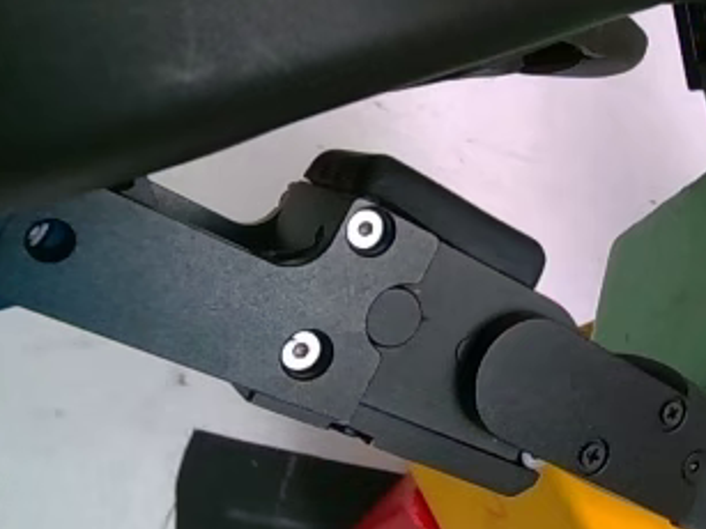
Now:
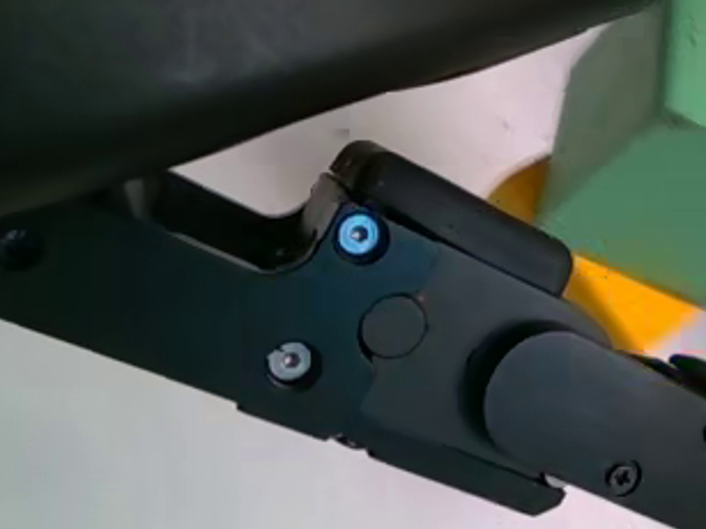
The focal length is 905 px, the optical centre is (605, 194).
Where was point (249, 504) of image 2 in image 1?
out of view
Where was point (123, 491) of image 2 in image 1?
out of view
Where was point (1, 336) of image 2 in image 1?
out of view
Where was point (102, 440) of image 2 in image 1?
out of view
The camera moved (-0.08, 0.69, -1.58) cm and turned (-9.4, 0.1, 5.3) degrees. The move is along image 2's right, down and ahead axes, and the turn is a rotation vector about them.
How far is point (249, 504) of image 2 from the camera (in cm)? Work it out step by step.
Match in image 1: out of view, so can't triangulate
Estimated depth ≈ 21.5 cm
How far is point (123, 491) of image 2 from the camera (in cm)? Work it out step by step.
Match in image 1: out of view, so can't triangulate
Estimated depth ≈ 20.3 cm
